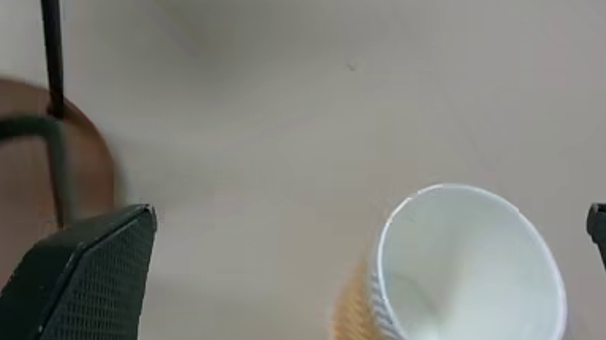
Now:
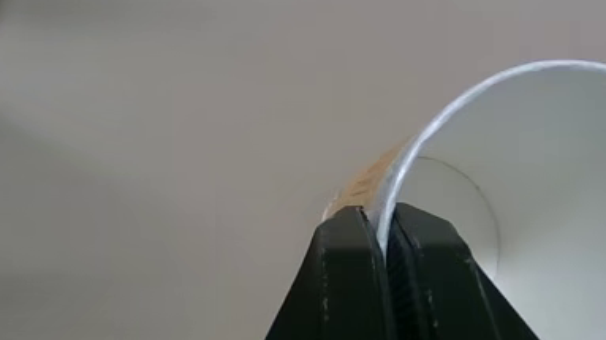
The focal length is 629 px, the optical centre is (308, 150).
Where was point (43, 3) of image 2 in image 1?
[154, 208]
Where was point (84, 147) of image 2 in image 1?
[202, 287]
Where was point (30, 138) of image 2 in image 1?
[169, 290]
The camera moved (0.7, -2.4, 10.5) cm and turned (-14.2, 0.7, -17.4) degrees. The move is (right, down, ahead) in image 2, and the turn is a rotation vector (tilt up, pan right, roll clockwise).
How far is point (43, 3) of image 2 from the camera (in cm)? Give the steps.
Match in image 1: (154, 208)
Lens distortion: small
Without the rotation = (154, 208) rotated by (14.2, -0.7, 17.4) degrees = (157, 2)
Disparity in x = 157 − 43 = 114 px
Pixels from centre = 157 − 308 = -151 px
Depth = (focal length × move right − pixels from centre × move ahead) ÷ disparity = (629 × 0.7 − (-151) × 10.5) ÷ 114 = (440.3 − (-1585.5)) ÷ 114 = 2025.8 ÷ 114 = 17.8 cm
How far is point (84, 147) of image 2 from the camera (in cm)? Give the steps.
Match in image 1: (202, 287)
Lens distortion: small
Without the rotation = (202, 287) rotated by (14.2, -0.7, 17.4) degrees = (184, 93)
Disparity in x = 184 − 84 = 100 px
Pixels from centre = 184 − 308 = -124 px
Depth = (focal length × move right − pixels from centre × move ahead) ÷ disparity = (629 × 0.7 − (-124) × 10.5) ÷ 100 = (440.3 − (-1302)) ÷ 100 = 1742.3 ÷ 100 = 17.4 cm
